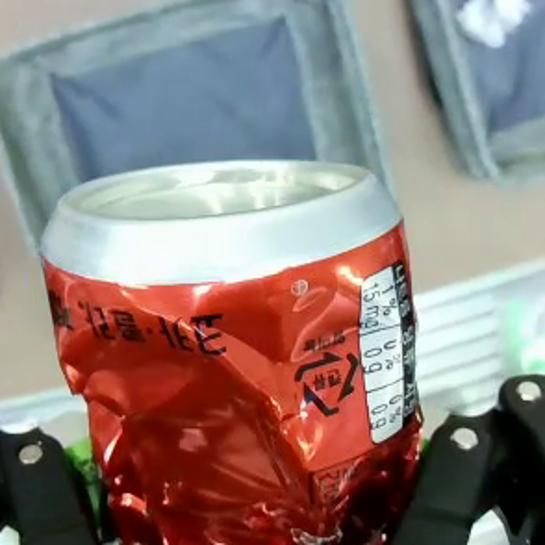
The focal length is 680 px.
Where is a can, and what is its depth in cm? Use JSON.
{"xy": [238, 373], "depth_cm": 8.4}
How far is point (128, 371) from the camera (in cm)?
8.9
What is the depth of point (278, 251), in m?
0.08
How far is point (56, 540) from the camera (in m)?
0.08
